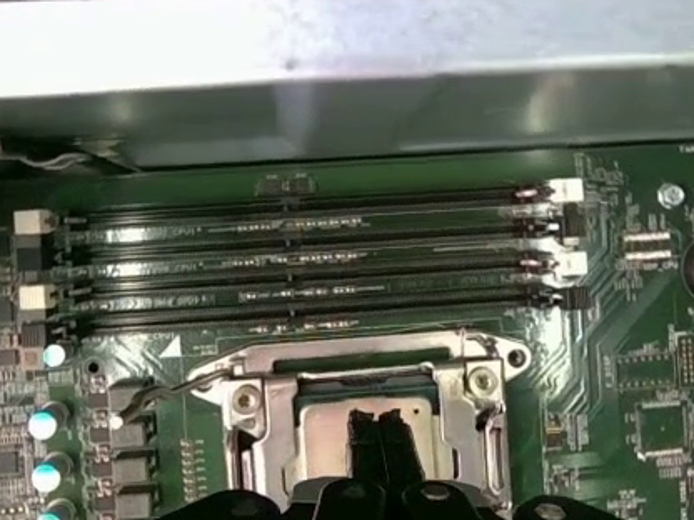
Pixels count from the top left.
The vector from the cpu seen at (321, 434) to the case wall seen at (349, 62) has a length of 158 mm.
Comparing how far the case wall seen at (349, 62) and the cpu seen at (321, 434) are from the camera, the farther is the cpu.
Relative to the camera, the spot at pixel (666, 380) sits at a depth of 210 mm.
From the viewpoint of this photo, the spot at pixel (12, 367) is 196 mm away.
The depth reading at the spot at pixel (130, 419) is 193 mm.
